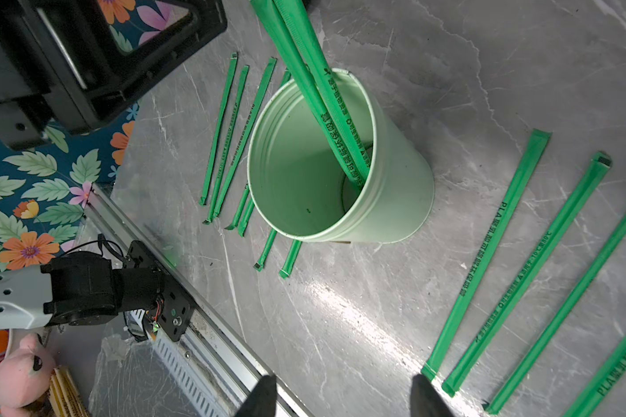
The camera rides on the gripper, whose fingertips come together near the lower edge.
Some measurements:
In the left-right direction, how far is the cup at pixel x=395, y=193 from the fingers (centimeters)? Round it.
right: 4
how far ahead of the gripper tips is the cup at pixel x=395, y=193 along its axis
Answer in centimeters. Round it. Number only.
13
